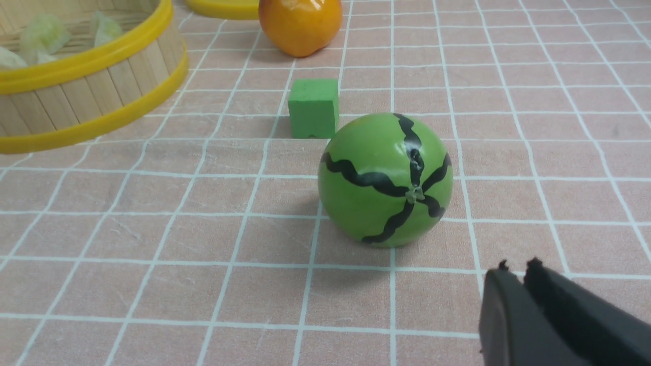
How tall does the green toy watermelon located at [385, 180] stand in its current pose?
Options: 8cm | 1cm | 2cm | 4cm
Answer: 8cm
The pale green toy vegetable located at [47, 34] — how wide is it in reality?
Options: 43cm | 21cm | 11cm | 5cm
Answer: 5cm
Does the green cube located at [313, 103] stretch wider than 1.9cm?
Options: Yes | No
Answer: Yes
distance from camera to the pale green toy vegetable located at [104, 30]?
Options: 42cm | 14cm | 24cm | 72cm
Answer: 42cm
